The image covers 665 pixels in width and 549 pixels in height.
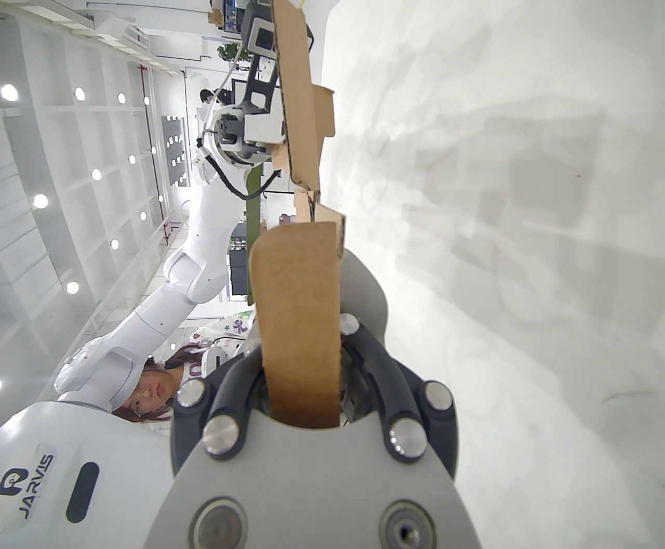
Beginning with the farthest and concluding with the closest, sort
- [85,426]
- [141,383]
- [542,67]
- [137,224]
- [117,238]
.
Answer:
[137,224]
[117,238]
[141,383]
[85,426]
[542,67]

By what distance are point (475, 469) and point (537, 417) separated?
92mm

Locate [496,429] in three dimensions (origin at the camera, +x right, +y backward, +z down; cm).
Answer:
(12.7, -17.4, 12.9)

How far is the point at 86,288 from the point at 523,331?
19.617 feet

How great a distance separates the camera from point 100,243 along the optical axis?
443.1 centimetres

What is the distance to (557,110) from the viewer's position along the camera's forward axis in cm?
12.8

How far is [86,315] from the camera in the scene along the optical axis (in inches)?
163.48

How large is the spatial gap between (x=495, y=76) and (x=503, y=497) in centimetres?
30.9

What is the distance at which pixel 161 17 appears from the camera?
12.352 ft

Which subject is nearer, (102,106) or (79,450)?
(79,450)

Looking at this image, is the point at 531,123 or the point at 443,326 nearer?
the point at 531,123

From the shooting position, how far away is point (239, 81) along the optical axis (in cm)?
135.4

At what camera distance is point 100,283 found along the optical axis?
4.52 m

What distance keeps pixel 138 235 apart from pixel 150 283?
1155 mm

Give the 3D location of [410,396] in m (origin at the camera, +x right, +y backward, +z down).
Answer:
(0.022, -0.067, 0.038)

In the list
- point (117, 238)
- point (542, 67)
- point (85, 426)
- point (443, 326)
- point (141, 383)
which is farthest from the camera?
point (117, 238)

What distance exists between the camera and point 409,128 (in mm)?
262

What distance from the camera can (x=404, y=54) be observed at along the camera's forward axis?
0.26 meters

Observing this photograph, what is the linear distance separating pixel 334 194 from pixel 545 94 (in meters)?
0.39

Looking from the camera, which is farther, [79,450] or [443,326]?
[79,450]

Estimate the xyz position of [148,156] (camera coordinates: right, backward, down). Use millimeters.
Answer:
(-4316, -5719, -2460)

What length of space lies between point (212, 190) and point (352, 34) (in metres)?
0.33

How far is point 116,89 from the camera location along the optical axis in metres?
4.58
